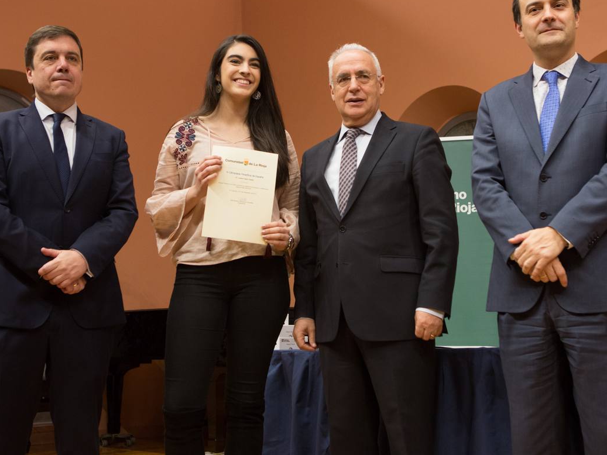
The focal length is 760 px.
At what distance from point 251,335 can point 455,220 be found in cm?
70

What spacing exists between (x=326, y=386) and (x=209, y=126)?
36.3 inches

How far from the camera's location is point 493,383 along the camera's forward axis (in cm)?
243

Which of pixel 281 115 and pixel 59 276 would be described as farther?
pixel 281 115

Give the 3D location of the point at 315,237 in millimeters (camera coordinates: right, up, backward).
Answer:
(38, -33, -2457)

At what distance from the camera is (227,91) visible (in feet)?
8.18

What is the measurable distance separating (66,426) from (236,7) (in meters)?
6.26

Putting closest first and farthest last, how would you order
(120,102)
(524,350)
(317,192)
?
(524,350)
(317,192)
(120,102)

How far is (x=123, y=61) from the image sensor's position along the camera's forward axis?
6.76 meters

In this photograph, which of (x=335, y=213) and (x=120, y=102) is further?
(x=120, y=102)

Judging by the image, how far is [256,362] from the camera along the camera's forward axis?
2.29 metres

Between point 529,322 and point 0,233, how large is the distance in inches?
57.8

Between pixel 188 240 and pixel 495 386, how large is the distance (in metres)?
1.08

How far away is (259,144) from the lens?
2.48 metres

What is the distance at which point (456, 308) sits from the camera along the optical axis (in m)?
3.49

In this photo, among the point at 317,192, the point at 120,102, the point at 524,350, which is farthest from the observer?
the point at 120,102

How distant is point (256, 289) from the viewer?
7.59 ft

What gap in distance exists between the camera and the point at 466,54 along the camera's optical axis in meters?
6.10

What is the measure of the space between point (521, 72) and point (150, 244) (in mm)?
3438

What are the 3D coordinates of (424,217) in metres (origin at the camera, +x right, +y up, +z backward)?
(0.35, 0.03, -2.22)

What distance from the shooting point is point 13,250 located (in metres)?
2.14

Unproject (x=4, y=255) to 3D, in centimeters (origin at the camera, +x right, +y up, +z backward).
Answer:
(-85, -8, -218)

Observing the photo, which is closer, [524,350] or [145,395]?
[524,350]
